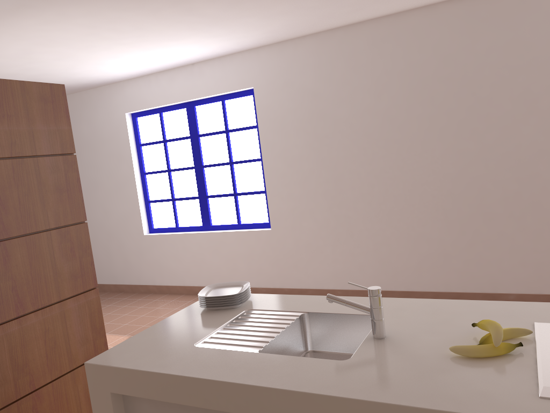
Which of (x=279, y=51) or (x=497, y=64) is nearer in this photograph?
(x=497, y=64)

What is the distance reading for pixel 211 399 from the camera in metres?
1.46

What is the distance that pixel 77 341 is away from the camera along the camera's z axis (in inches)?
107

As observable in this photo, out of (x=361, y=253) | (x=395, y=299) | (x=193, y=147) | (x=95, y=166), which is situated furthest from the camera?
(x=95, y=166)

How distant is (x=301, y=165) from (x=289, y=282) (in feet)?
3.90

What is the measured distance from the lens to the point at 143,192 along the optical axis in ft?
18.6

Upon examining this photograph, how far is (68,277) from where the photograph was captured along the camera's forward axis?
268 cm

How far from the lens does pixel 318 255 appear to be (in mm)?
4644

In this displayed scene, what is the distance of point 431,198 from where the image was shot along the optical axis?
408cm

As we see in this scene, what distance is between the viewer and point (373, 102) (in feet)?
13.7

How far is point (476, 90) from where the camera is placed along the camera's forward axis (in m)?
3.80

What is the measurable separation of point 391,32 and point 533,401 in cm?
350

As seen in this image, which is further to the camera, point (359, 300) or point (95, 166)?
point (95, 166)

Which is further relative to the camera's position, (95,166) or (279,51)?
(95,166)

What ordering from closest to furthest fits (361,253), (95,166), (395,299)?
1. (395,299)
2. (361,253)
3. (95,166)

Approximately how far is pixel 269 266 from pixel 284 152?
1.19 m

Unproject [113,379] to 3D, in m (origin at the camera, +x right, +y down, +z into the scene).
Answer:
(-0.56, 0.60, 1.65)

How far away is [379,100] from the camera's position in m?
4.16

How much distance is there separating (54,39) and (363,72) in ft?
8.21

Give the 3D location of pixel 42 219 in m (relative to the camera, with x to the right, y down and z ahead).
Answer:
(-1.25, 0.07, 2.56)

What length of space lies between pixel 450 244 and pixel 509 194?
2.05 feet

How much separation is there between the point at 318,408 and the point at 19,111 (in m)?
2.14

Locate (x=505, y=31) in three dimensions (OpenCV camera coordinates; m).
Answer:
(1.76, -1.33, 3.65)
